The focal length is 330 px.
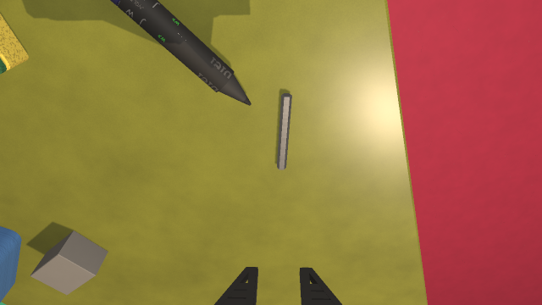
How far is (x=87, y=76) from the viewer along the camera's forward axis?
0.727 feet

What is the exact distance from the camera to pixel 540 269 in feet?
5.667

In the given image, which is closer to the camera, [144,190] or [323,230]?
[144,190]

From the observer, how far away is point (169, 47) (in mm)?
193

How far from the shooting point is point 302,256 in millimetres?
319

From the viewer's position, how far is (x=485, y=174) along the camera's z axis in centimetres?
139.0

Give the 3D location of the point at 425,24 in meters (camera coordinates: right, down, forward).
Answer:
(0.493, -0.409, 1.063)

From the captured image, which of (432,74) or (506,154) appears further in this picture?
(506,154)

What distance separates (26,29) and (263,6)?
14.7cm

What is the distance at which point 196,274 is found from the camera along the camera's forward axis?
336mm

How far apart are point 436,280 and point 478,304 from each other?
0.370 m

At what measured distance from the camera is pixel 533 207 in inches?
58.71

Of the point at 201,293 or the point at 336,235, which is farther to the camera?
the point at 201,293

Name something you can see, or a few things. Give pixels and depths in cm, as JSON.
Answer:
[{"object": "marker", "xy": [184, 46], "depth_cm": 19.3}, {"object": "block", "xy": [69, 263], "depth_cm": 28.6}]

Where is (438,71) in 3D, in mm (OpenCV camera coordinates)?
(576, -279, 1149)

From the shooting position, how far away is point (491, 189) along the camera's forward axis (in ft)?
4.707

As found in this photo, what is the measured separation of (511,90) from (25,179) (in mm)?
1415

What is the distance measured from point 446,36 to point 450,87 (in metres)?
0.190
